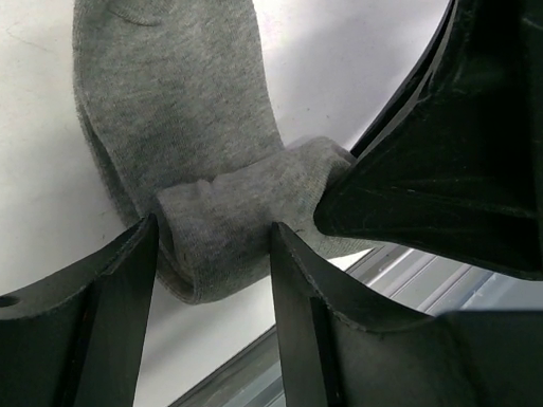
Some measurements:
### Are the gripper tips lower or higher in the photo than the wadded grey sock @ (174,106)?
lower

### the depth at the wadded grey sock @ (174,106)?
about 0.164 m

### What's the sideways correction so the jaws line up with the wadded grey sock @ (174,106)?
0.017 m to the left

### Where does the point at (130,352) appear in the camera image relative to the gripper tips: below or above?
below

